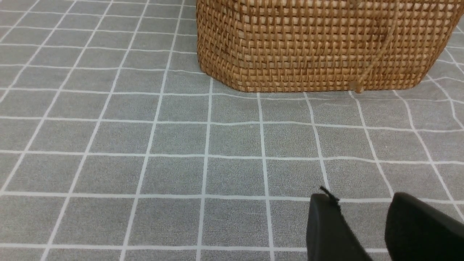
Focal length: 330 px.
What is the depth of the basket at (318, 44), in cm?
30.9
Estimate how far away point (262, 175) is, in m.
0.24
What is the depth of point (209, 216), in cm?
21.7
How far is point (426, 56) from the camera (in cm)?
30.3
